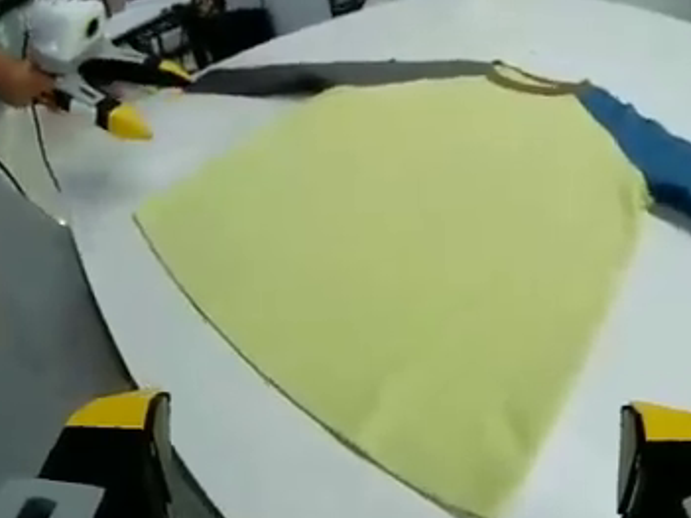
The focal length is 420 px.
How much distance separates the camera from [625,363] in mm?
173

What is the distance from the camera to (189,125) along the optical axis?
1.544 ft

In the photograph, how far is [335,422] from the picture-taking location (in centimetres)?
18.5

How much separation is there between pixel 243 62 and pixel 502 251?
0.586 meters

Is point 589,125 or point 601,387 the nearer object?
point 601,387

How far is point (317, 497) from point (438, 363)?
87 millimetres

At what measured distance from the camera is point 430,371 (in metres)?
0.196

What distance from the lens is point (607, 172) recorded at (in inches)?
10.77

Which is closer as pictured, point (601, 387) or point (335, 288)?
point (601, 387)

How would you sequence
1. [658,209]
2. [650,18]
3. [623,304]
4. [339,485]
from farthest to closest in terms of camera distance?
[650,18] > [658,209] > [623,304] > [339,485]

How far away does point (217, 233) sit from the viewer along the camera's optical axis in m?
0.302

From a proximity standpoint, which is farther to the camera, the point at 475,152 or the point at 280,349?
the point at 475,152

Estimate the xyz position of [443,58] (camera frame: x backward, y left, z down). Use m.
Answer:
(-0.505, -0.130, -0.271)

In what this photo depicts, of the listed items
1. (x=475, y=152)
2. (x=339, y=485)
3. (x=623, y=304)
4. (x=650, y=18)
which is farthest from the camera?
(x=650, y=18)

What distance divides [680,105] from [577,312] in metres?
0.357

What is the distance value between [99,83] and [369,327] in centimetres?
38.8

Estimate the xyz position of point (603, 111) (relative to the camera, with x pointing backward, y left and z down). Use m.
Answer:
(-0.335, -0.253, -0.142)

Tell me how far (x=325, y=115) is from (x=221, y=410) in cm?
31.1

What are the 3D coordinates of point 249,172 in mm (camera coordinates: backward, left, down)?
(-356, 86, -75)

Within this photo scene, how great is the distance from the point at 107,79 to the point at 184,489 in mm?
404

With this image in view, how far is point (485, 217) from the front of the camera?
266mm

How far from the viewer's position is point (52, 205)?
1.316 feet

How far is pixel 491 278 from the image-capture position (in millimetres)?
229
